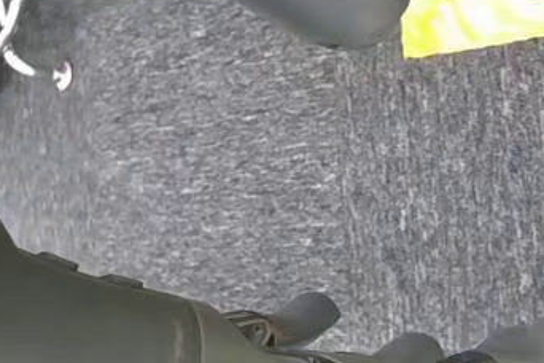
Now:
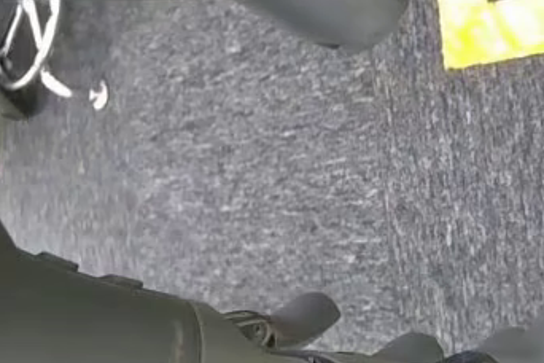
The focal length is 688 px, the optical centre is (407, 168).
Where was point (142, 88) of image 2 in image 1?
[106, 70]
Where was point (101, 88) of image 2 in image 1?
[64, 68]
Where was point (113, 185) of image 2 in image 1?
[74, 166]
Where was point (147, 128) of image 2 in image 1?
[110, 109]
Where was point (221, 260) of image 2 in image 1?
[180, 242]
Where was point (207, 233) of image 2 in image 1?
[167, 215]
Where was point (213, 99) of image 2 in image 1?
[177, 82]
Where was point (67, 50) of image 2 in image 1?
[32, 29]
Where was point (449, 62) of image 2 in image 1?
[408, 52]
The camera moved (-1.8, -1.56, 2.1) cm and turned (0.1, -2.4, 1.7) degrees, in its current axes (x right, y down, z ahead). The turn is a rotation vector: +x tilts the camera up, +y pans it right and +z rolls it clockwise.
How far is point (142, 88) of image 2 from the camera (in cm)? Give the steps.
Match in image 1: (106, 70)
Lens distortion: small
Without the rotation = (106, 70) rotated by (-0.1, 2.4, -1.7) degrees = (137, 81)
Shift in y = 81 - 88 = -7 px, too small to triangulate
Depth ≈ 116.5 cm
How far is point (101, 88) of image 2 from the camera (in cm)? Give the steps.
Match in image 1: (64, 68)
Lens distortion: small
Without the rotation = (64, 68) rotated by (-0.1, 2.4, -1.7) degrees = (97, 81)
Shift in y = 81 - 88 = -7 px, too small to triangulate
Depth ≈ 124.4 cm
